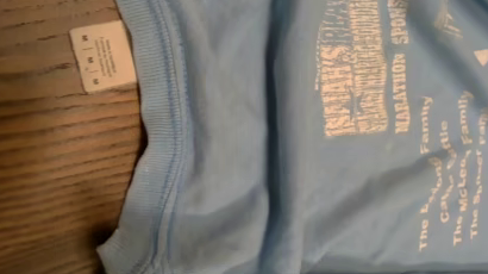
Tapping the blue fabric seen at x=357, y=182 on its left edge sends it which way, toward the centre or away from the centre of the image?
away from the centre

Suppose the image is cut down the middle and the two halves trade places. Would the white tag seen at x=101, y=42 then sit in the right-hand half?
yes

